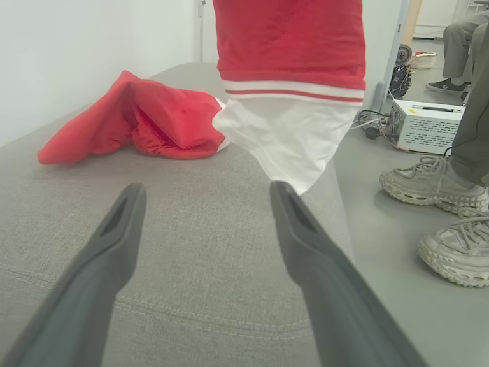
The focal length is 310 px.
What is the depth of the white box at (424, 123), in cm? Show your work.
Physical size ≈ 20.4 cm
Edges: (421, 152), (427, 102)
Size in pixels = √((427 − 421)² + (152 − 102)²) = 50 px
Distance from the camera = focal length × physical size / size in pixels = 310 × 20.4 / 50 = 126.5 cm
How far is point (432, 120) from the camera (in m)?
1.14
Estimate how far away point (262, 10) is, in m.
0.25
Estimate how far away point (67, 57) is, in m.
0.77
